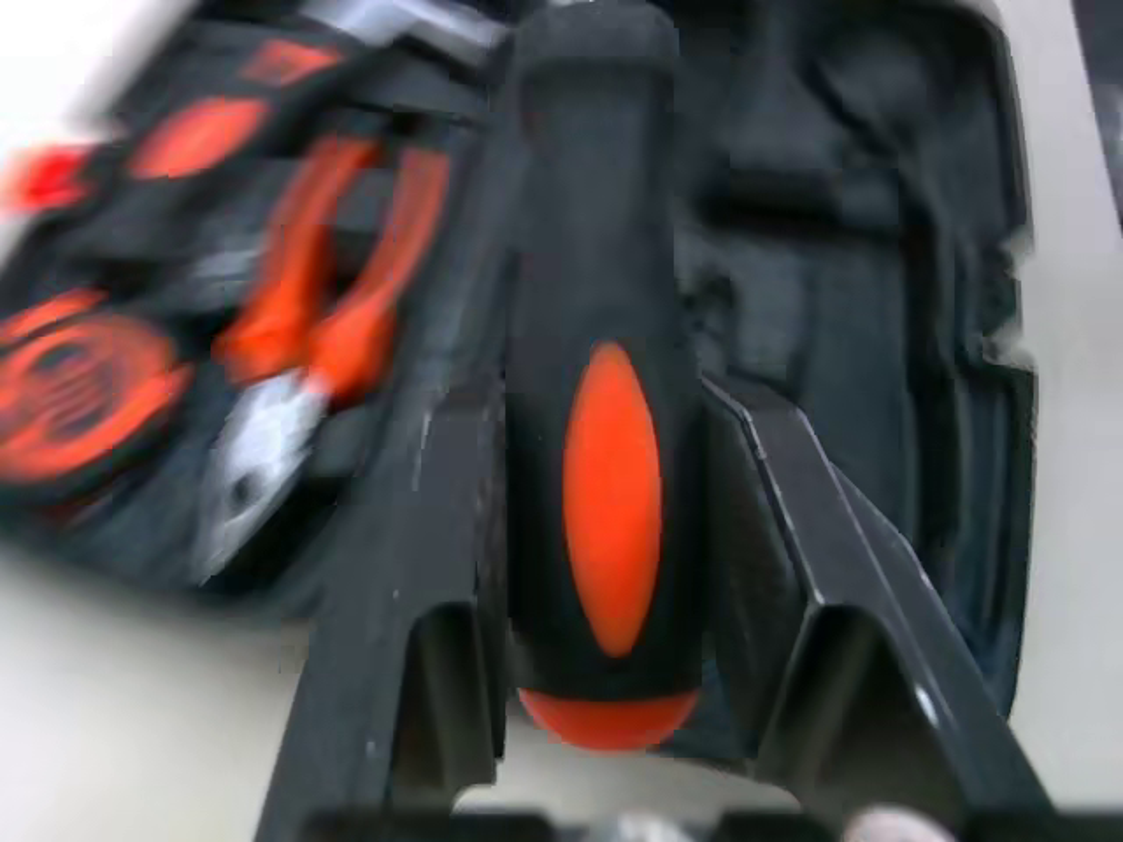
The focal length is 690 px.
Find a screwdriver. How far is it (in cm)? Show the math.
Location: (602, 378)
Opposite edges: (507, 376), (695, 374)
Size in the image = √((695 − 507)² + (376 − 374)²) = 188 px
Physical size ≈ 2.2 cm
Depth = focal length × physical size ÷ size in the image = 690 × 2.2 ÷ 188 = 8.1 cm
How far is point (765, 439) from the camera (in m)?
0.069
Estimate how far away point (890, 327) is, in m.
0.210
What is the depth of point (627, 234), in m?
0.086
